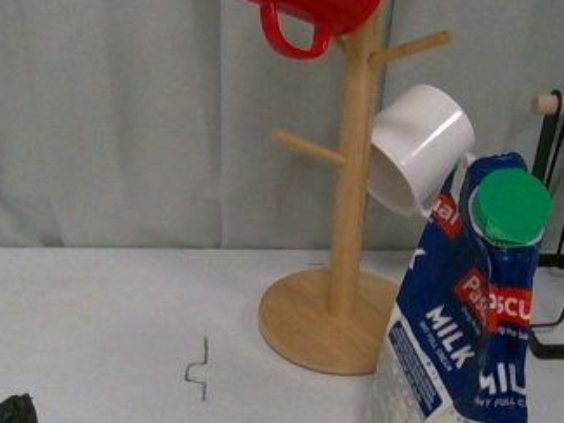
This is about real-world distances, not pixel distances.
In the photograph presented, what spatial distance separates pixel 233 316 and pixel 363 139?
183 millimetres

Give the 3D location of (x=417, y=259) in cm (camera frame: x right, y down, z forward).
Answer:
(7.1, 2.6, 37.1)

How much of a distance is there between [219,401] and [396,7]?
0.30 meters

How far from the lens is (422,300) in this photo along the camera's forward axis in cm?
36.2

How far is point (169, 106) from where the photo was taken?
0.55 m

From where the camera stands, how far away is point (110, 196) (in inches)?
23.26

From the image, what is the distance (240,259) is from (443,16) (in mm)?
266

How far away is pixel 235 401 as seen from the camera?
464 millimetres

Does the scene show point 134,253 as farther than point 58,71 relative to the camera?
Yes

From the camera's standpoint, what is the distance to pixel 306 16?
394mm

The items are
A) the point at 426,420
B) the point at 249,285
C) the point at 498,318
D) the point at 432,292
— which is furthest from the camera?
the point at 249,285

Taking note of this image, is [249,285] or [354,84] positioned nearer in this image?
[354,84]

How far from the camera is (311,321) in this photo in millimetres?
522

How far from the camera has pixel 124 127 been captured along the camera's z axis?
553 millimetres

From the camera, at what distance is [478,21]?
0.51 m

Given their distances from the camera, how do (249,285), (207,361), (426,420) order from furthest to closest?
(249,285) → (207,361) → (426,420)

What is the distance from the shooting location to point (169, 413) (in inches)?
17.73

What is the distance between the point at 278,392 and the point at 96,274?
0.22m

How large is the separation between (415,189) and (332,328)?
12.1 centimetres

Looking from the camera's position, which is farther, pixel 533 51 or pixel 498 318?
pixel 533 51

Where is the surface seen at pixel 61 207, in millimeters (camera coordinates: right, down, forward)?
(-192, -4, 596)

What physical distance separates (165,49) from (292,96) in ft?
0.33

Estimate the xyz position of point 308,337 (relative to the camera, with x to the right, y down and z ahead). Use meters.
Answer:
(0.019, 0.093, 0.507)
